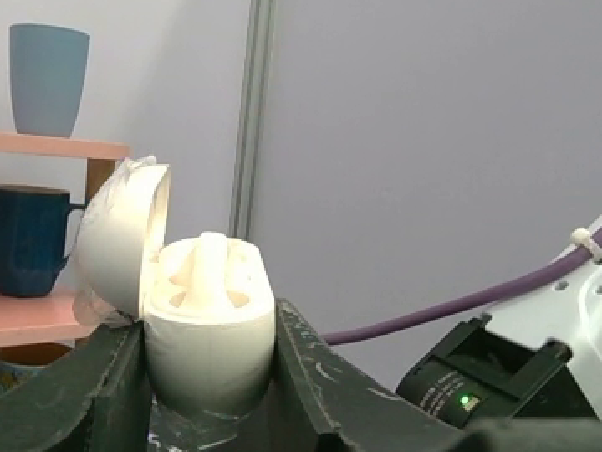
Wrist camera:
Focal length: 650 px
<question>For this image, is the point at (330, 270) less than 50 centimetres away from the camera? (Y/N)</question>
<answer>N</answer>
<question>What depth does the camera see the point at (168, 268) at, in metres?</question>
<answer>0.121 metres</answer>
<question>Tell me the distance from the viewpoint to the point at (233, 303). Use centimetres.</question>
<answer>11.8 centimetres</answer>
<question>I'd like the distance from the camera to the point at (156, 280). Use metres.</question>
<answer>0.117 metres</answer>
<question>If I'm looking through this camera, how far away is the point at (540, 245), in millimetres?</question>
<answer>831 millimetres</answer>
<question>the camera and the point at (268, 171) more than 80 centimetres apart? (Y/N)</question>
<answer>Y</answer>
